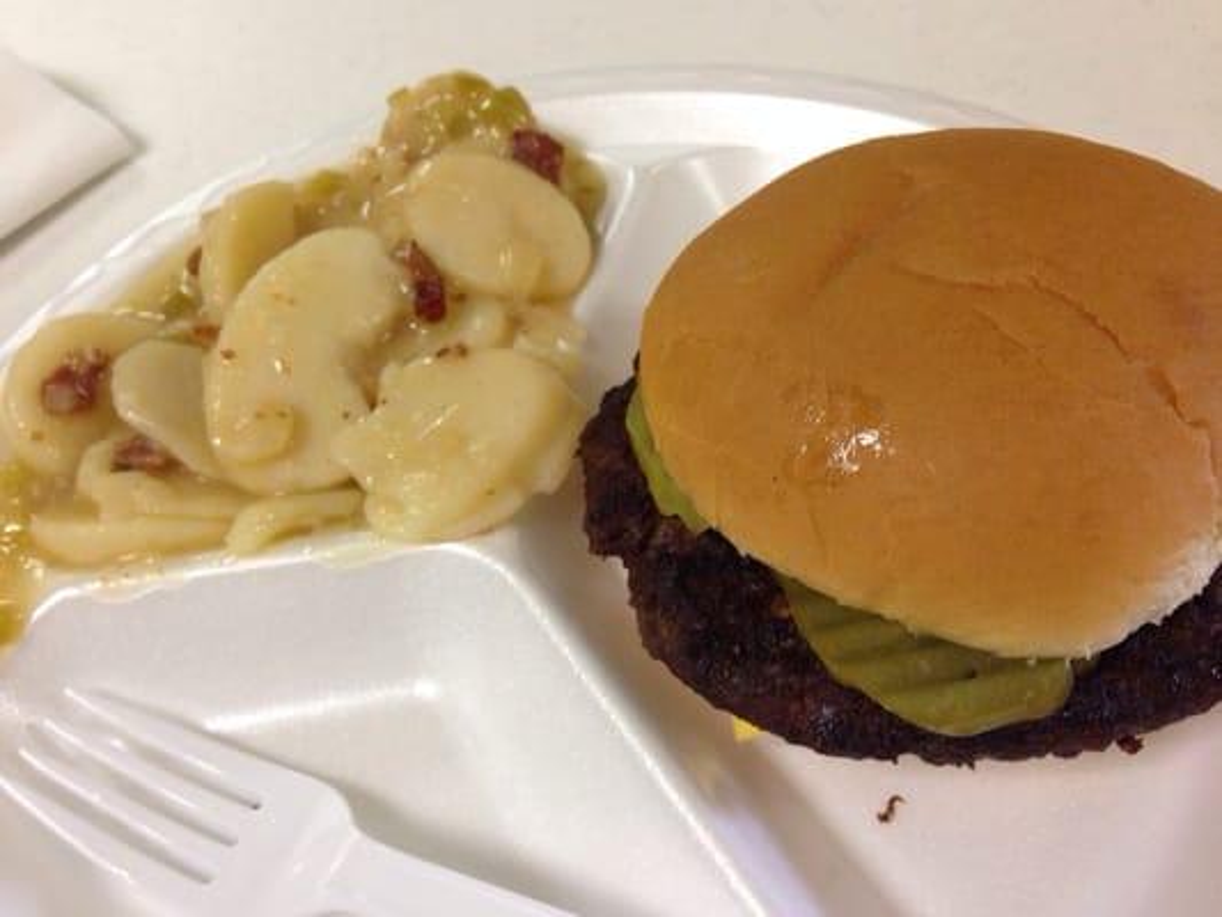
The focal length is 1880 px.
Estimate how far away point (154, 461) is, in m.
0.315
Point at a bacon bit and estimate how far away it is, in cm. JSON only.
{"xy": [425, 283], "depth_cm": 32.8}
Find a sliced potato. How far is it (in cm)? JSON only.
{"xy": [299, 361], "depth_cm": 31.5}
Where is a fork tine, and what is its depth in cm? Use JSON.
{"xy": [154, 780], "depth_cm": 29.4}
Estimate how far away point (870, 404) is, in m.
0.253
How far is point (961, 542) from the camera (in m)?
0.251
